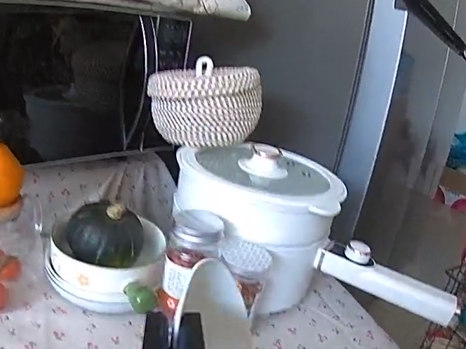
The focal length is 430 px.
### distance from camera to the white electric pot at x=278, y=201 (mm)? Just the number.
476

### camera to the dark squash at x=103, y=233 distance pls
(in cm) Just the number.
51.6

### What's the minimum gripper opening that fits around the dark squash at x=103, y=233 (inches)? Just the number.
3.8

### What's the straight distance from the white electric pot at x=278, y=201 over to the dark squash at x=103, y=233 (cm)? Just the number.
21.0

